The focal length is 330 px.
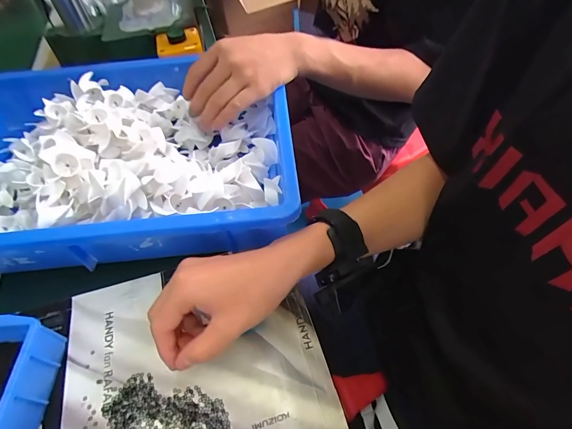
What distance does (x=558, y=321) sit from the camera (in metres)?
0.22

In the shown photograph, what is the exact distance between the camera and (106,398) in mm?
282

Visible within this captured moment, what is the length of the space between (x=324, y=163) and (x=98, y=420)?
57.9cm

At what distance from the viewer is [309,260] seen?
0.943 ft

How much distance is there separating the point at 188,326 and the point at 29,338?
0.12 m

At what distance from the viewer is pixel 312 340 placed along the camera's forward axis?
30.1 cm

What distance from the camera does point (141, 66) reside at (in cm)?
44.6

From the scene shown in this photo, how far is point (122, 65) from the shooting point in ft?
1.45

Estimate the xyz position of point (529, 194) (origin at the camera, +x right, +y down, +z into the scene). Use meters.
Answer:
(0.164, -0.014, 0.224)

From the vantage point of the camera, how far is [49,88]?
461 millimetres

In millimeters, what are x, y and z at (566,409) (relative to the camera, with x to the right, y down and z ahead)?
(188, 131, 222)

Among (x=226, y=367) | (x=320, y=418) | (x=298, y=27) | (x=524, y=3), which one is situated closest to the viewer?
(x=524, y=3)

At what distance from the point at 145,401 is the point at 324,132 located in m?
0.56

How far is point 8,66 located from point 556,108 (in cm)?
151.8

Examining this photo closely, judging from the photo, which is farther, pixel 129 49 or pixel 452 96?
pixel 129 49

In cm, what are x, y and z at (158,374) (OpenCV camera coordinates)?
(-11.1, 14.0, 29.0)

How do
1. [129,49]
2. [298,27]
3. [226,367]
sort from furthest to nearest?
[298,27]
[129,49]
[226,367]

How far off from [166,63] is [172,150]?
0.461 feet

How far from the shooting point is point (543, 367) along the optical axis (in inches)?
9.23

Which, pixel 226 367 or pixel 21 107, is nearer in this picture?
pixel 226 367

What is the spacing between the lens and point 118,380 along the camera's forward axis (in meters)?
0.29

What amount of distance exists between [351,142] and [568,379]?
21.54 inches

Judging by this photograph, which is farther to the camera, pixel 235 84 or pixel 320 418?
pixel 235 84
